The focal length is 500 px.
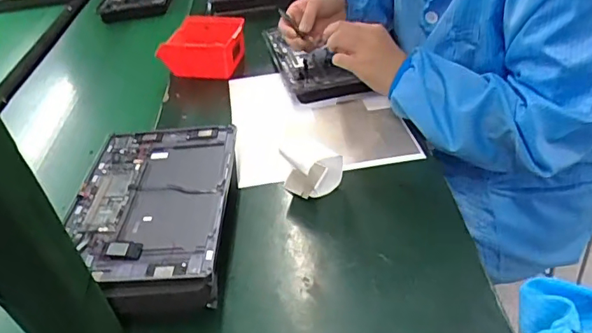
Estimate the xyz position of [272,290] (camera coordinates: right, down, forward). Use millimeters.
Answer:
(-23, 124, 497)

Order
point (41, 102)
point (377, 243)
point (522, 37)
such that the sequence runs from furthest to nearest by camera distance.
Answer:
point (41, 102) → point (522, 37) → point (377, 243)

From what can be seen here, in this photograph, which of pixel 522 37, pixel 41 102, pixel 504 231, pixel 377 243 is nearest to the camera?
pixel 377 243

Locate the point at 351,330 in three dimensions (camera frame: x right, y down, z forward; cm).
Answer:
(5.1, 15.1, 45.9)

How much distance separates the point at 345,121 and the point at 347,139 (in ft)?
0.17

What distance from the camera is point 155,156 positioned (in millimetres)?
605

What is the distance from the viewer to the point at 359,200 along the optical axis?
1.983 feet

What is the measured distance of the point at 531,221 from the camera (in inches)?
31.66

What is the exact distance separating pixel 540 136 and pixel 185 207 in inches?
17.06

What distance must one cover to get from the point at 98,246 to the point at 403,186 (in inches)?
14.19

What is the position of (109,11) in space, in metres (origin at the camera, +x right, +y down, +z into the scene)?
(-0.419, -0.347, 1.123)

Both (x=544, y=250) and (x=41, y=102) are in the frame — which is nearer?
(x=544, y=250)

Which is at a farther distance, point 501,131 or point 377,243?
point 501,131

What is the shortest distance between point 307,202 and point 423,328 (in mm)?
204

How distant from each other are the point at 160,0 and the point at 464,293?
95.8cm

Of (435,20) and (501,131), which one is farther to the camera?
(435,20)

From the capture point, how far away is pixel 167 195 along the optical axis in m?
0.55

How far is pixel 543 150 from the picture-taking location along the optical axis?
621 mm

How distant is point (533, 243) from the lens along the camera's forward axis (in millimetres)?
819

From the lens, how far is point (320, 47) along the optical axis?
31.32 inches

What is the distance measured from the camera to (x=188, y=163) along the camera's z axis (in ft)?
1.92

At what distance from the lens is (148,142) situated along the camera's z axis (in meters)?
0.62

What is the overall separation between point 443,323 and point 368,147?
0.28 m
